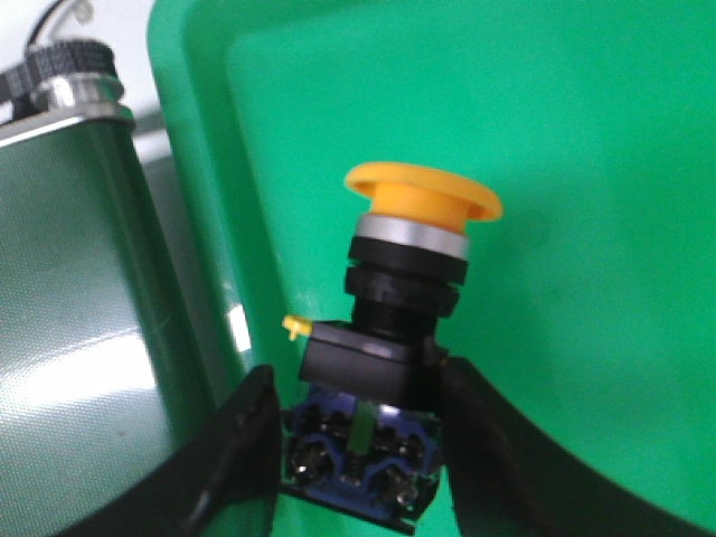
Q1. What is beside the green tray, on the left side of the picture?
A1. A metallic flask-like container with a black cap is next to the tray.

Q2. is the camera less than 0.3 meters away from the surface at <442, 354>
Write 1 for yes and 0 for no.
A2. 1

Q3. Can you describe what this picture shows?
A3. Black gripper fingers are at a dark part with an orange, mushroom-shaped top over a green tray, with a silvery flask-like container to the left.

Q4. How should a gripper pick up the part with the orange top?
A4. Grip its dark body gently from both sides.

